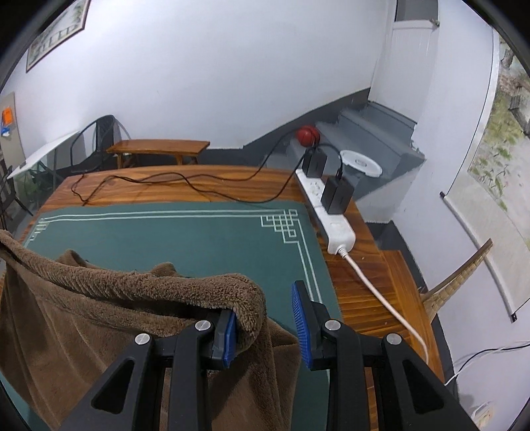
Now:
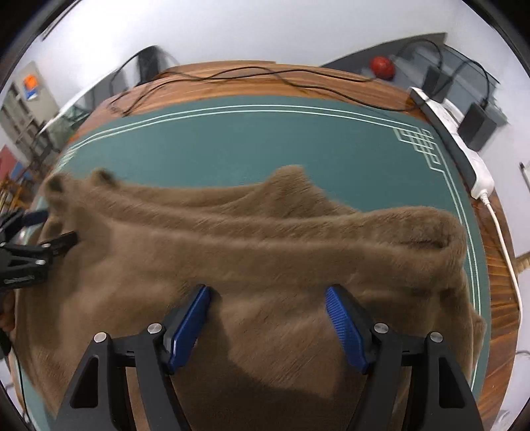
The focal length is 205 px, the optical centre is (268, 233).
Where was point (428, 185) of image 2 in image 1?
[278, 256]
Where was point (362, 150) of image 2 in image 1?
[228, 240]
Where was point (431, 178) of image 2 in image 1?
[283, 249]
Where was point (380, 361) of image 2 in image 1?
on the gripper
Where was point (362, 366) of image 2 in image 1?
on the gripper
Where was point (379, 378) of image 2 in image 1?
on the gripper
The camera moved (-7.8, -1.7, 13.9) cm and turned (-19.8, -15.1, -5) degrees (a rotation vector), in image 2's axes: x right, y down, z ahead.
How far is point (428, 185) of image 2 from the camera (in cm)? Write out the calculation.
In image 1: (278, 256)
Lens distortion: too large to triangulate
Depth by eye ~ 17.6 cm
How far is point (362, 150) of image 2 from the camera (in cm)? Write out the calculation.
In image 1: (228, 240)
Lens distortion: too large to triangulate
Depth by eye ~ 19.6 cm
